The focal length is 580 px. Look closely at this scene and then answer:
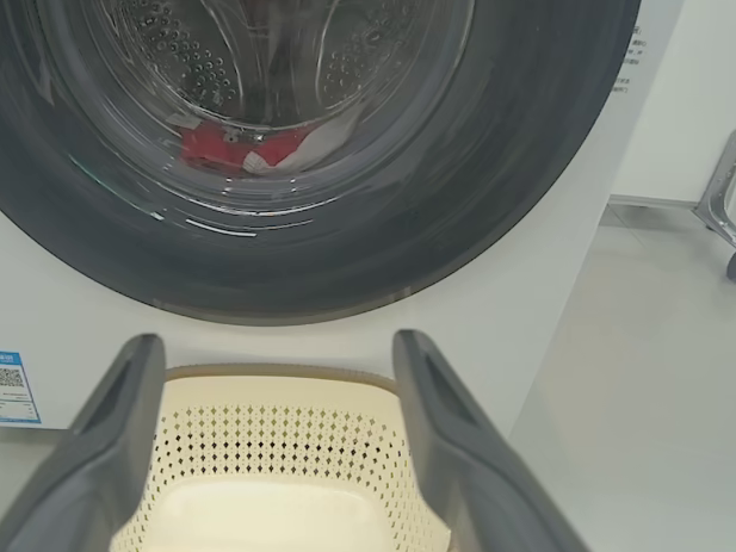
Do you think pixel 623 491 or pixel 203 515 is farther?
pixel 623 491

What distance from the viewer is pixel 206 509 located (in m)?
0.523

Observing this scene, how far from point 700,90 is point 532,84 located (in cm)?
86.3

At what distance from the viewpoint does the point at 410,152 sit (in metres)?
0.426

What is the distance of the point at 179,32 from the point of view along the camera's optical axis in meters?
0.417

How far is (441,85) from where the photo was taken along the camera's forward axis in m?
0.417

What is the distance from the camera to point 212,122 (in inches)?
17.68

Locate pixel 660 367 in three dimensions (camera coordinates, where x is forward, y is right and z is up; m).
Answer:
(0.851, 0.390, -0.124)

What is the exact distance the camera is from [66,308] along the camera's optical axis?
49.8 centimetres

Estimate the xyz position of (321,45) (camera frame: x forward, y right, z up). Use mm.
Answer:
(428, -33, 168)

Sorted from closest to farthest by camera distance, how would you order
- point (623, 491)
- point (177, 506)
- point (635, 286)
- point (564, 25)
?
point (564, 25), point (177, 506), point (623, 491), point (635, 286)

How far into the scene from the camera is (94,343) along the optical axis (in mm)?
523

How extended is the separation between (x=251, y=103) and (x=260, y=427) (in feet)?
0.994

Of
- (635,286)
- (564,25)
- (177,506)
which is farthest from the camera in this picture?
(635,286)

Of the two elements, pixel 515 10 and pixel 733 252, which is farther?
pixel 733 252

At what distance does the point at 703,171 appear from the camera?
1.167 metres

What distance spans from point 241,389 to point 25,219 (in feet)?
0.794

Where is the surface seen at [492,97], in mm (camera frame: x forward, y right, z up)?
(396, 79, 115)

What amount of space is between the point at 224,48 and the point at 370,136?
127 mm

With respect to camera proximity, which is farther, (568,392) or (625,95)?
(568,392)

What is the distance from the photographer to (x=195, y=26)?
415 millimetres

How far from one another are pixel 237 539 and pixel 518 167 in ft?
1.268

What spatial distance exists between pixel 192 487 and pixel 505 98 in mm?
428
